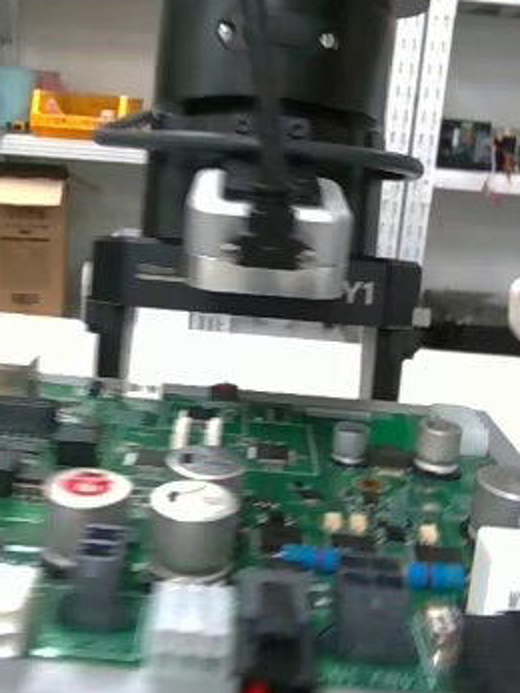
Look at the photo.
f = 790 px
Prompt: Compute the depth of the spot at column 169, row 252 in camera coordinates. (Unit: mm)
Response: 254 mm

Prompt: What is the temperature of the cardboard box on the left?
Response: The photo can't tell.

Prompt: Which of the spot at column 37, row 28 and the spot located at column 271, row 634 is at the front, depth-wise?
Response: The spot located at column 271, row 634

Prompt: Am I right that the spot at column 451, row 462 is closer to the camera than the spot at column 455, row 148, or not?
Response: Yes

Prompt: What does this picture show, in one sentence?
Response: A green circuit board crowded with electronic components sits in front of a black and silver machine, with shelves and a cardboard box in the background.

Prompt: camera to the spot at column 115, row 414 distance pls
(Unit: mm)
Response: 258 mm

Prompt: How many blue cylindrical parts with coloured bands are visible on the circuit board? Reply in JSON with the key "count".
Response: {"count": 2}

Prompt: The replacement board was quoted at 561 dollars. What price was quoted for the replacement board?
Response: 561 dollars

